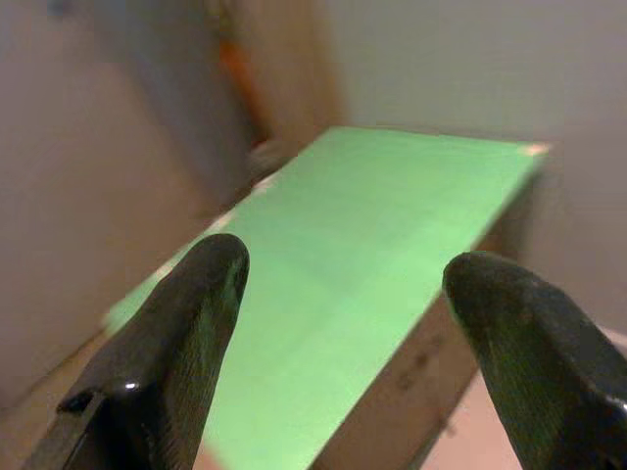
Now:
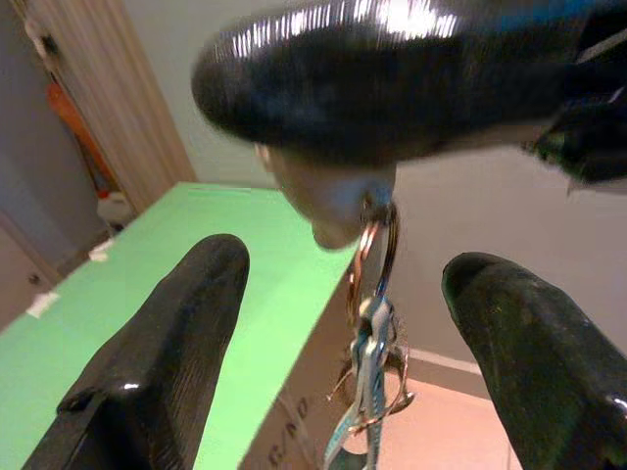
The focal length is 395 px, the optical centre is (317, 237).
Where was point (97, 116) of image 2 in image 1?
[258, 66]
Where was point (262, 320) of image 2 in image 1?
[410, 249]
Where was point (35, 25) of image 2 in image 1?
out of view
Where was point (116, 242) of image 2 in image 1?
[274, 177]
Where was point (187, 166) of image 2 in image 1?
[339, 111]
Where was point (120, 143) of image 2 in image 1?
[276, 92]
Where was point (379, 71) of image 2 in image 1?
moved
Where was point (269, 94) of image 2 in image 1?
moved
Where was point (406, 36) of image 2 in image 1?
out of view
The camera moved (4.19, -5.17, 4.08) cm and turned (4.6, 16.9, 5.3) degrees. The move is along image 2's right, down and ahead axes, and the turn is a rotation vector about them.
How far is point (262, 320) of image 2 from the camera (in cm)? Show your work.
In image 1: (410, 249)
Lens distortion: small
Without the rotation = (410, 249) rotated by (-4.6, -16.9, -5.3) degrees = (294, 277)
Disparity in y = 277 − 320 = -43 px
Pixels from centre = 277 − 237 = 40 px
Depth = (focal length × move down − pixels from centre × move ahead) ÷ disparity = (395 × (-5.17) − 40 × 4.08) ÷ (-43) = (-2042.15 − 163.2) ÷ (-43) = -2205.35 ÷ (-43) = 51.3 cm
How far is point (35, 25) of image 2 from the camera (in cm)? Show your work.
In image 1: out of view, so can't triangulate
Estimated depth ≈ 86.7 cm
